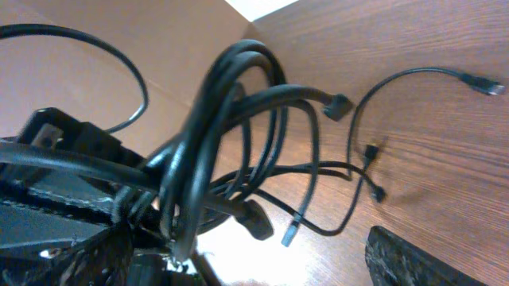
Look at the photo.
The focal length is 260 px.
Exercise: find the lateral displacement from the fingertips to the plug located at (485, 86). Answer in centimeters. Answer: right by 25.6
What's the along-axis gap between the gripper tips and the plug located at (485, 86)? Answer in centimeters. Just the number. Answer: 21.3
